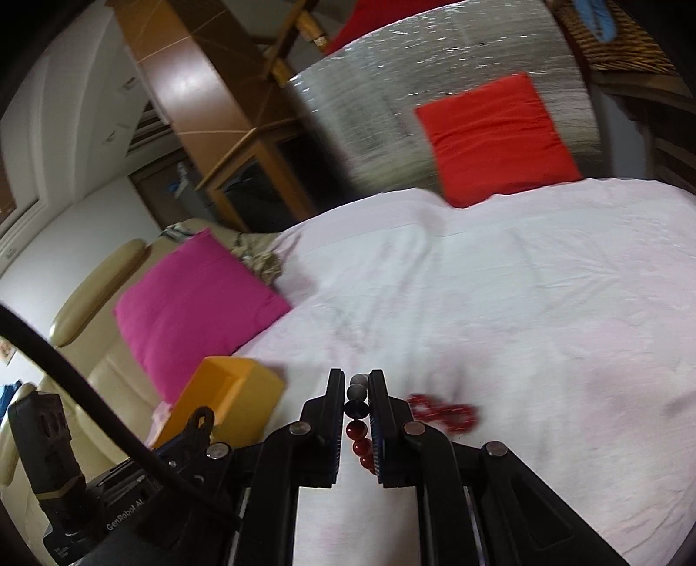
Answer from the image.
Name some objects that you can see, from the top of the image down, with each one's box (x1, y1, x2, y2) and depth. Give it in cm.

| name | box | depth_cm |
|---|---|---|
| red cushion | [415, 74, 582, 208] | 52.5 |
| pink cushion | [114, 229, 290, 404] | 51.9 |
| yellow box | [154, 356, 285, 448] | 29.0 |

